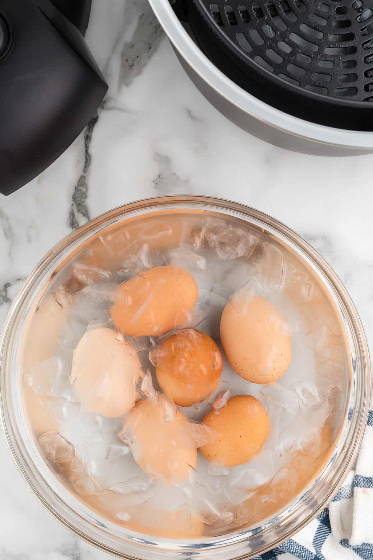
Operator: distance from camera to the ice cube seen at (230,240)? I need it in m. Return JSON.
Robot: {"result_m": 0.405}
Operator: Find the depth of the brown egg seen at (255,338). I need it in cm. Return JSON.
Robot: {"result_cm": 37.5}
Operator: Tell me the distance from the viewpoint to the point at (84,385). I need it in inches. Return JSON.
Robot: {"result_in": 14.8}
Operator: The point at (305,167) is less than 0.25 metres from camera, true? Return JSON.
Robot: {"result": false}
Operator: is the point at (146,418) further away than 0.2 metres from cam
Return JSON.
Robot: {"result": true}
